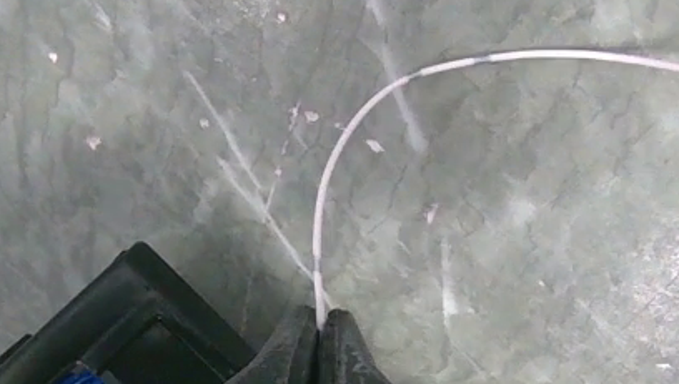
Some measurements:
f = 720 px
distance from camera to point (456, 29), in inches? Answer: 5.9 inches
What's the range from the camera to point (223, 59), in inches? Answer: 6.6 inches
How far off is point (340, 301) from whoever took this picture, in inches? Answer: 7.3 inches
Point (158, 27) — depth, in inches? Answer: 6.7 inches
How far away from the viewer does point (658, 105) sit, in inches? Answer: 5.7 inches
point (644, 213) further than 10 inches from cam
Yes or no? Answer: no
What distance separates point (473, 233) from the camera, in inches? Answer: 6.6 inches
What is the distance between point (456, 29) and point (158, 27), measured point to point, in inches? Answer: 2.7 inches
